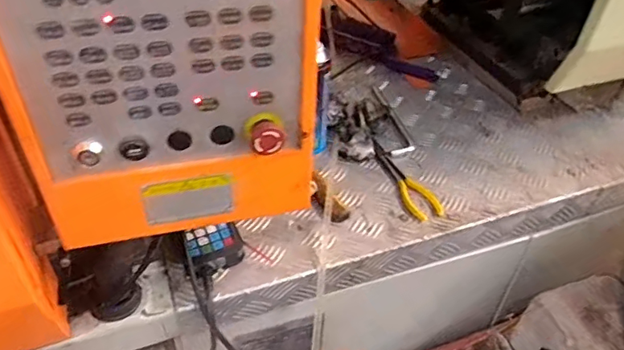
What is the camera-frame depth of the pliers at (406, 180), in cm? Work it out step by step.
Edges: (374, 149), (444, 215)
Real size across the view ≈ 17.5 cm
Apparent size = √((444 - 374)² + (215 - 149)²) = 96 px
Focal length ≈ 520 px
Distance from the camera = focal length × real size / apparent size = 520 × 17.5 / 96 = 94.8 cm
